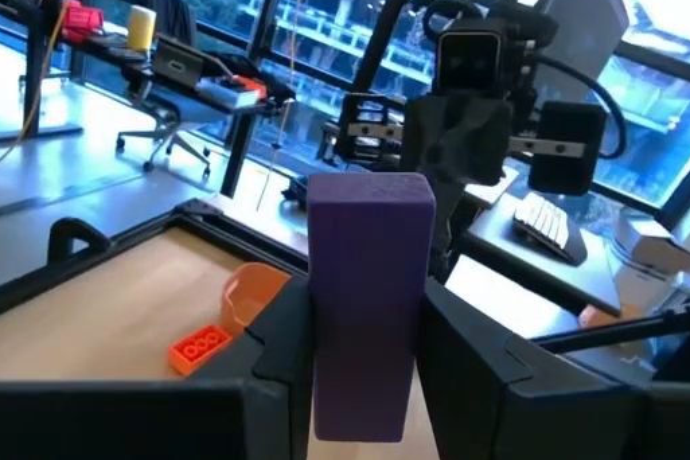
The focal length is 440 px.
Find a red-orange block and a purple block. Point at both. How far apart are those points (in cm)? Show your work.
Red-orange block: pixel (191, 351), depth ≈ 46.3 cm
Purple block: pixel (370, 209), depth ≈ 8.6 cm
Gap in the image plane ≈ 20.2 cm
Depth gap = 46.3 - 8.6 = 37.7 cm
Distance = sqrt(gap in the image plane^2 + depth gap^2) = sqrt(20.2^2 + 37.7^2) = 42.8 cm
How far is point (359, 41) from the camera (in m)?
3.21
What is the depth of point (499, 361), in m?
0.07
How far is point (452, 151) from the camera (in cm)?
31.4
